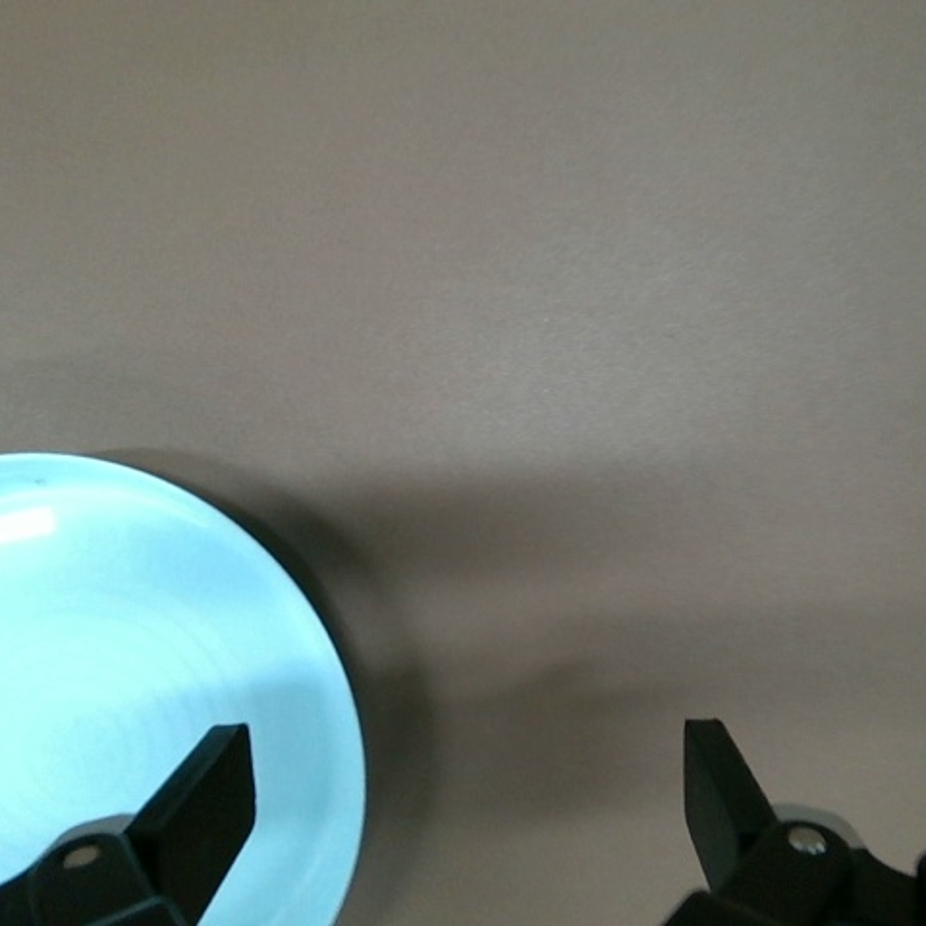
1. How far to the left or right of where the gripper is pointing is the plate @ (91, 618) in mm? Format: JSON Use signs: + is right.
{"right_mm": -118}
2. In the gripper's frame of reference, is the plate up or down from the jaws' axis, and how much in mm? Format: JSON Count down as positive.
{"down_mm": -7}
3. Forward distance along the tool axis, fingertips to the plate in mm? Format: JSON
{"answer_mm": 63}
